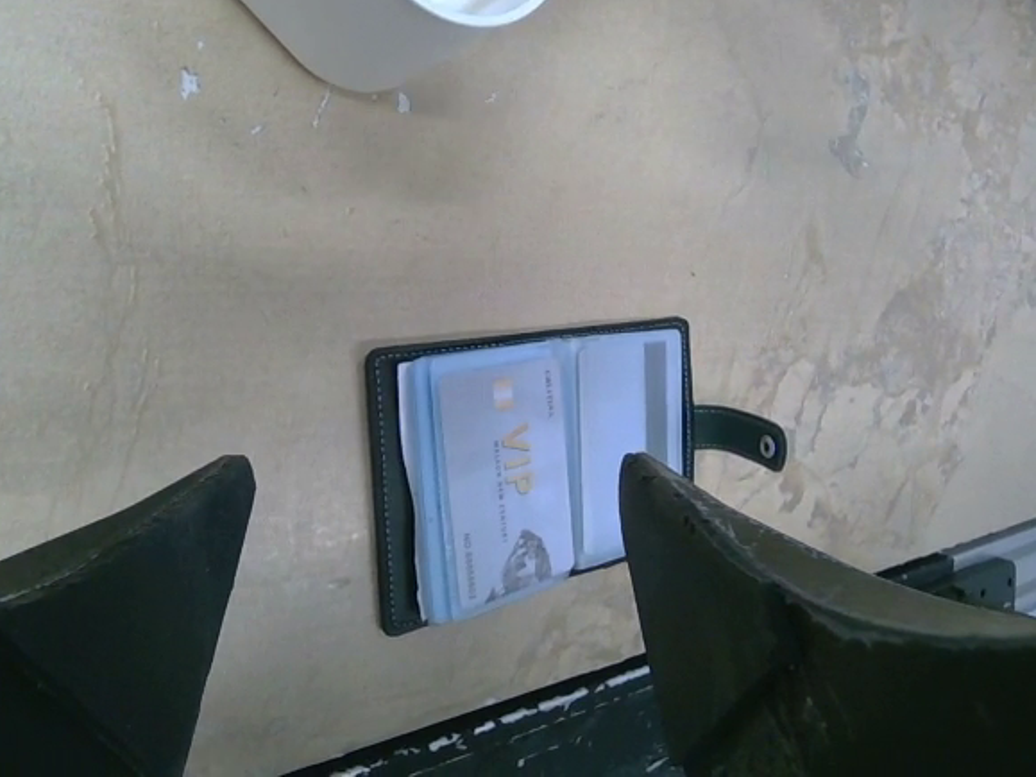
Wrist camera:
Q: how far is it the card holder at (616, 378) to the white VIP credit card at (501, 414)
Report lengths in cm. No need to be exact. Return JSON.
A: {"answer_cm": 6}
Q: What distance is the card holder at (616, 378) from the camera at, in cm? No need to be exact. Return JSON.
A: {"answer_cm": 29}
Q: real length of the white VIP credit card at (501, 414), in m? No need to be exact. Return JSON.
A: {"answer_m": 0.08}
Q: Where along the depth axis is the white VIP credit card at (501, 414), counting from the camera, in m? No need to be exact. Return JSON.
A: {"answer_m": 0.26}
